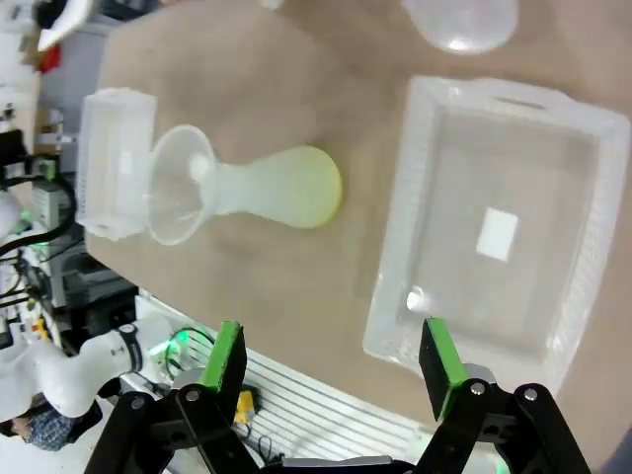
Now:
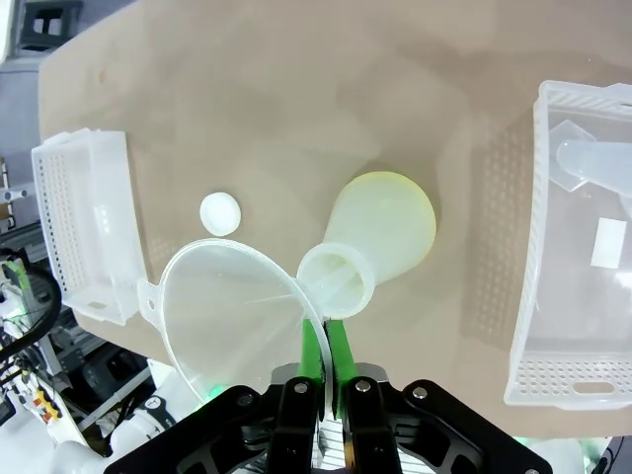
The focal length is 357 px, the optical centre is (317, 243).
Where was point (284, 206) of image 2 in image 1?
hidden
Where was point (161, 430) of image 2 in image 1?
[125, 351]
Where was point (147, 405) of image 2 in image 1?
[121, 328]
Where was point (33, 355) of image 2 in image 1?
[42, 285]
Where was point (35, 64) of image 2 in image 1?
[107, 31]
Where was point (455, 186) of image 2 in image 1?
[363, 167]
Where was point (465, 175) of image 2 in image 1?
[371, 160]
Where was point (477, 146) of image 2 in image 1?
[384, 138]
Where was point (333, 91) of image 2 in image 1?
[292, 88]
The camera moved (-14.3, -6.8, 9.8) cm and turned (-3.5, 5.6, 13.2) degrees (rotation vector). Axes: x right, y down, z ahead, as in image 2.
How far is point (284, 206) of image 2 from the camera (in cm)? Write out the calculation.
Match in image 1: hidden, so can't triangulate
Estimated depth ~ 39.7 cm
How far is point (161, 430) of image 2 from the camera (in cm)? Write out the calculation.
Match in image 1: (125, 351)
Lens distortion: too large to triangulate
Estimated depth ~ 62.9 cm
